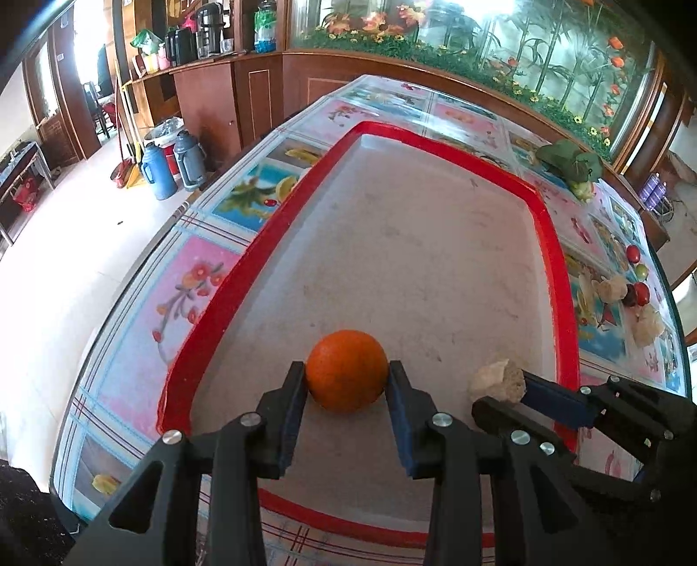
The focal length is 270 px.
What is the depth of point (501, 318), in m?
0.16
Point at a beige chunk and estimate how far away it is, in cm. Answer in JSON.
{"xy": [499, 380], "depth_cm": 11.1}
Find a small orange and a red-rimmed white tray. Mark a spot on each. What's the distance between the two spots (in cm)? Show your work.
Small orange: at (347, 364), depth ≈ 9.9 cm
Red-rimmed white tray: at (407, 240), depth ≈ 18.0 cm
Offset across the image ≈ 7.9 cm
Depth offset = 18.0 - 9.9 = 8.1 cm
Straight-line distance = sqrt(offset across the image^2 + depth offset^2) = sqrt(7.9^2 + 8.1^2) = 11.3 cm
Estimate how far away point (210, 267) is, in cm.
15.1
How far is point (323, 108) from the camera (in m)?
0.28
